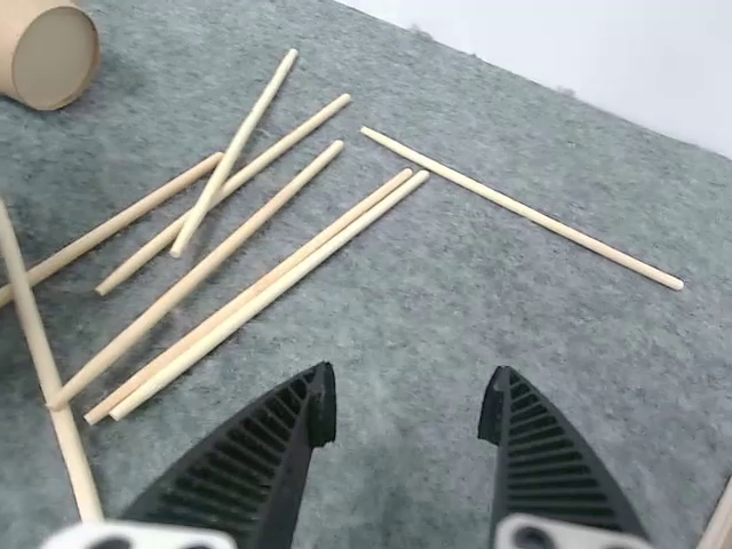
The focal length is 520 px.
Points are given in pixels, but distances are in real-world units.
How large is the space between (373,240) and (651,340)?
145 mm

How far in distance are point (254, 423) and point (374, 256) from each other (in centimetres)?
16.4

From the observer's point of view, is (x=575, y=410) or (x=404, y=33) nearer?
(x=575, y=410)

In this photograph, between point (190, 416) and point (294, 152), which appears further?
point (294, 152)

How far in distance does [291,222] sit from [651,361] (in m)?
0.187

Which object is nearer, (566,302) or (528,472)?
(528,472)

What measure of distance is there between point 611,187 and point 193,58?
0.269 metres

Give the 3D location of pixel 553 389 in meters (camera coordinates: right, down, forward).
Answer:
(0.084, 0.052, 0.228)

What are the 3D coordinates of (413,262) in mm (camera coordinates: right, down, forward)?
(26, -4, 261)

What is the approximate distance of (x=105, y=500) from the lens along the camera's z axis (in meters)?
0.179

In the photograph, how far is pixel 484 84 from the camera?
1.193 feet

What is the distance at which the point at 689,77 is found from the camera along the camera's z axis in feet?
1.155

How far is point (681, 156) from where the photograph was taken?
349 mm

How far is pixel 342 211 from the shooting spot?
275mm

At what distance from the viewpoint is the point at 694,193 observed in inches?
12.94

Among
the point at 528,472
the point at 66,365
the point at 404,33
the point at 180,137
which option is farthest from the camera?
the point at 404,33

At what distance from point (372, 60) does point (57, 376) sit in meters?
0.274

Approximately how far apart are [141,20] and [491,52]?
0.248 metres

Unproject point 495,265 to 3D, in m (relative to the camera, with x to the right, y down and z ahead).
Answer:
(0.069, -0.002, 0.267)

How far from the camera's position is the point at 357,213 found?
274 millimetres

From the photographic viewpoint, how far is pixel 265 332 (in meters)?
0.227

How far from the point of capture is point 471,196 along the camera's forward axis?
295 mm

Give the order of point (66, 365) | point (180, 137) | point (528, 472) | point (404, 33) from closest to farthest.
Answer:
point (528, 472) < point (66, 365) < point (180, 137) < point (404, 33)
